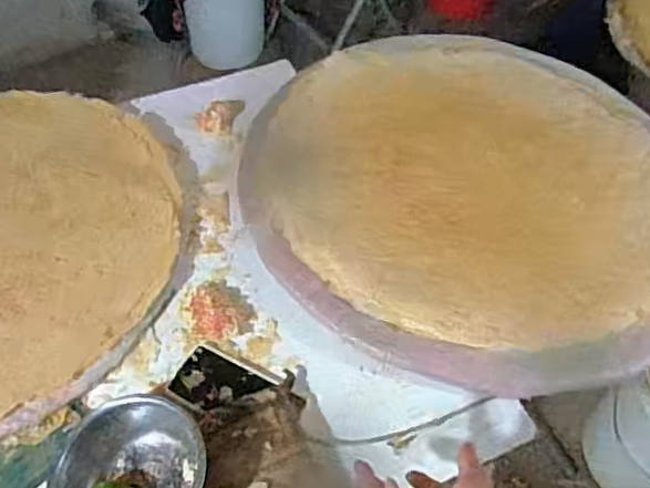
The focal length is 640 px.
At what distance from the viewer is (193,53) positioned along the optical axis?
7.580 ft

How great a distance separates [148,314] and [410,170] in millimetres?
428

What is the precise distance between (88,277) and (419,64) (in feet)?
2.131

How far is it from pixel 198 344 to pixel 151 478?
17.8cm

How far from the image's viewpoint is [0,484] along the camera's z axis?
0.700 meters

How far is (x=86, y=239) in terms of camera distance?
0.900 meters

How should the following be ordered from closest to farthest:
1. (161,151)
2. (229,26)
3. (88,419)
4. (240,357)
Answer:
(88,419) → (240,357) → (161,151) → (229,26)

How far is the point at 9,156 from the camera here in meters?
1.002

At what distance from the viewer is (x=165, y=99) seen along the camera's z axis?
3.784ft

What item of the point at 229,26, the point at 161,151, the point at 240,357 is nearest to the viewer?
the point at 240,357

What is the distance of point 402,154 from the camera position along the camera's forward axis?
98.1 centimetres

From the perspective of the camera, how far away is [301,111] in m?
1.019

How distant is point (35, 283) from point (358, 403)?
45.0 centimetres

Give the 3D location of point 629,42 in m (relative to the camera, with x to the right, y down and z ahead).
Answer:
(0.766, -0.508, 1.668)

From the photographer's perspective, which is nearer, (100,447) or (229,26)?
(100,447)

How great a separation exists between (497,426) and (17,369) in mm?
580

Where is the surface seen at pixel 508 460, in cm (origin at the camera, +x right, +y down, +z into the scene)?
(41.1, 49.1, 145.6)

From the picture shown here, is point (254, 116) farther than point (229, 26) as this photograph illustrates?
No

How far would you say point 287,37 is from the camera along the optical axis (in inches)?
95.13

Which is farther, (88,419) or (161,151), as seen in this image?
(161,151)

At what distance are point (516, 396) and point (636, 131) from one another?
53.3 centimetres

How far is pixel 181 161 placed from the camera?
102.3cm

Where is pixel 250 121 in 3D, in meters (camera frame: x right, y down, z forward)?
(-0.126, -0.203, 1.070)
